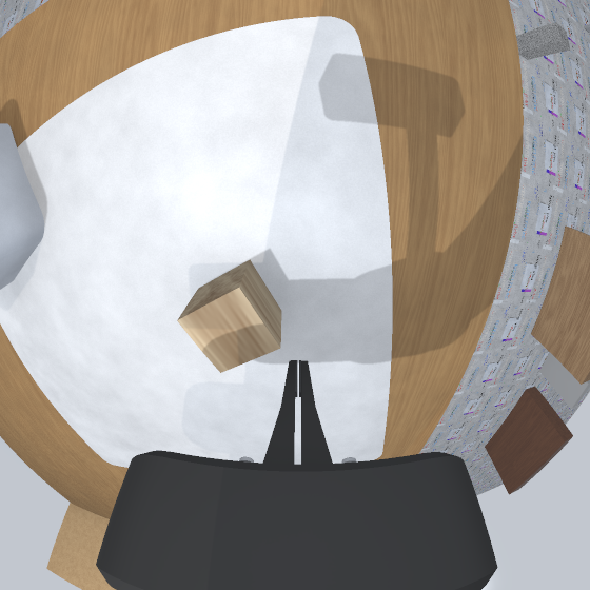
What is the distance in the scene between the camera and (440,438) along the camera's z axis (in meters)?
1.807

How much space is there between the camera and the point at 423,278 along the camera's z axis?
15.3cm

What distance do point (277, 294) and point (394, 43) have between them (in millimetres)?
161

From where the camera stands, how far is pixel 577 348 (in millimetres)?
916

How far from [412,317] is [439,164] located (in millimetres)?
98

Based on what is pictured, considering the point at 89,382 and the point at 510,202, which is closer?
the point at 510,202

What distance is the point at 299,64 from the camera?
9.7 cm

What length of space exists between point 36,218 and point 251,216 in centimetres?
15.2

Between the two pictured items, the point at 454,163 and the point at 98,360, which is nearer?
the point at 454,163

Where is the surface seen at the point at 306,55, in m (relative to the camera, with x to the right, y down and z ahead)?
(0.005, -0.118, 0.095)

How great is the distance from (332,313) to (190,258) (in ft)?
0.292

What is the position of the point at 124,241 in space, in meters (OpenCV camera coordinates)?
(-0.101, -0.032, 0.134)

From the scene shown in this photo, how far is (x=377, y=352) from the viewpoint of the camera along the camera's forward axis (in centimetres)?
17.5

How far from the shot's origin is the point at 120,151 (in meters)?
0.111

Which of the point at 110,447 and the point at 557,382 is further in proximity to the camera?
the point at 557,382

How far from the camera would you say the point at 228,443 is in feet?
0.722

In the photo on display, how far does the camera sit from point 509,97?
9.8cm
